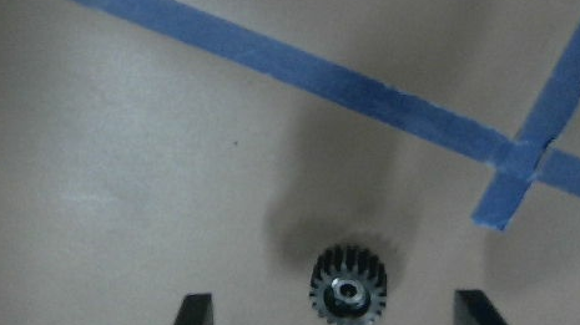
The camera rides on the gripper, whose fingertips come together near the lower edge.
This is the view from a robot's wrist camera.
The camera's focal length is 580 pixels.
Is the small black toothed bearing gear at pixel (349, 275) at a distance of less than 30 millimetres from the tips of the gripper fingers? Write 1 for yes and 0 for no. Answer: 1
